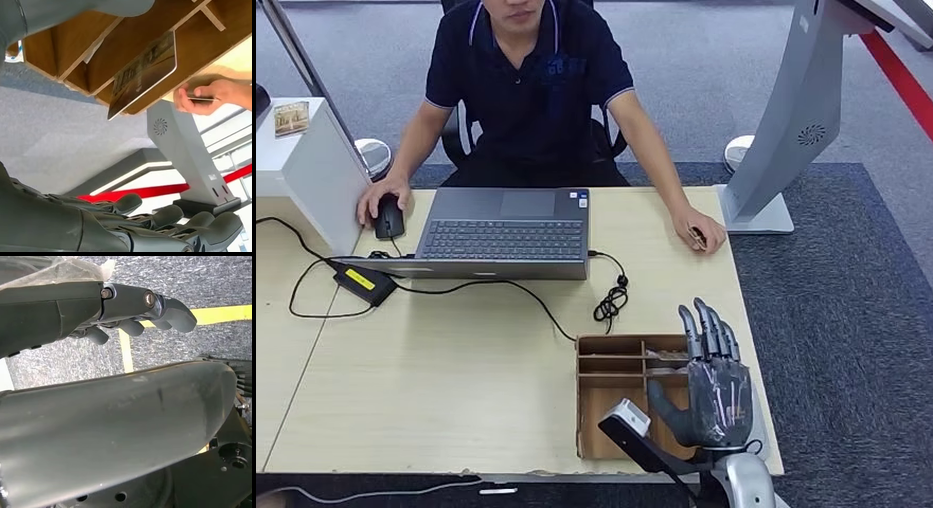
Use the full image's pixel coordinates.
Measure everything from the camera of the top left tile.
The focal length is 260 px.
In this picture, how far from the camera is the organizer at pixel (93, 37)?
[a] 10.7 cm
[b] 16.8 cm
[b] 16.8 cm
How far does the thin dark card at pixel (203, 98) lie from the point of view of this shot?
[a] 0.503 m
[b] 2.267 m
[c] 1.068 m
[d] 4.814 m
[a] 0.503 m
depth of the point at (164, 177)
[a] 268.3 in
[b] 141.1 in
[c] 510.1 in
[b] 141.1 in
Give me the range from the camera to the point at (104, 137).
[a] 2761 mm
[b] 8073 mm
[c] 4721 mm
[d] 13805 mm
[a] 2761 mm
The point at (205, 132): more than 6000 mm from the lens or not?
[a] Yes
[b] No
[b] No
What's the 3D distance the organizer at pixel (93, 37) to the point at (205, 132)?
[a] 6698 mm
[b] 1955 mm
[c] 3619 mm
[c] 3619 mm
